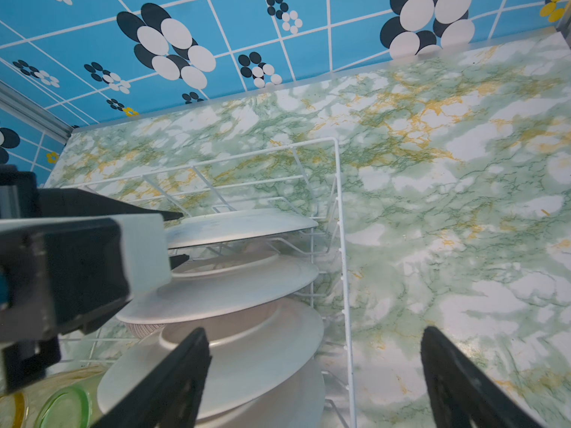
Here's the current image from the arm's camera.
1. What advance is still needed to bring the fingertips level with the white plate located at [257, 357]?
0.060 m
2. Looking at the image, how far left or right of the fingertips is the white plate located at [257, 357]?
left by 0.043 m
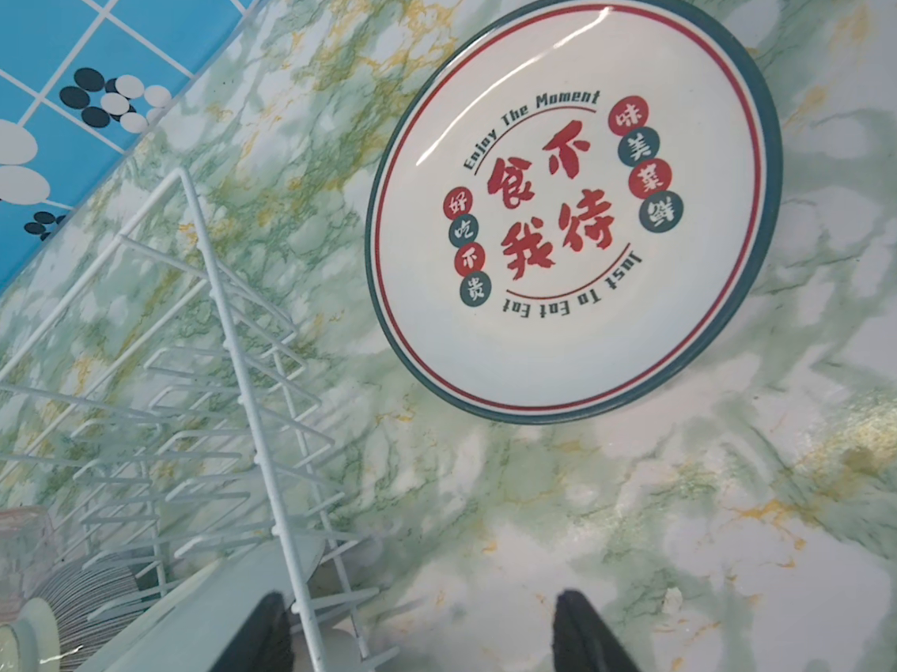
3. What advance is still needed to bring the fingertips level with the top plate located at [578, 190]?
0.194 m
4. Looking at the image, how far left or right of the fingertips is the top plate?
right by 0.080 m
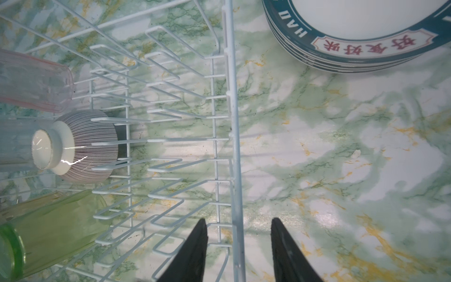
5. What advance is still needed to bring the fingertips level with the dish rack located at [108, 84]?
0.236 m
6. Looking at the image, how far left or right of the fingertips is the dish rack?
left by 0.233 m
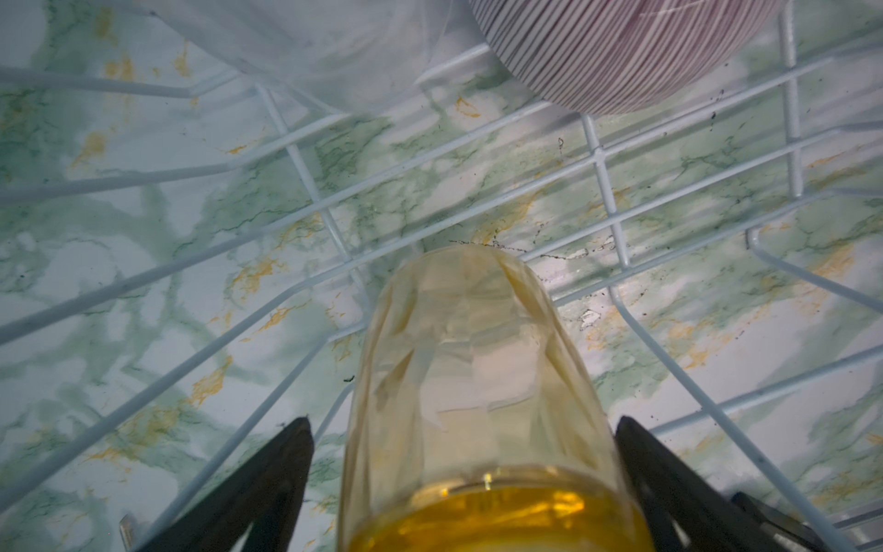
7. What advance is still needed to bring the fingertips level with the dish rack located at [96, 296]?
0.066 m
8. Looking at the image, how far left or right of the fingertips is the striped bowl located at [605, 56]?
right by 0.042 m
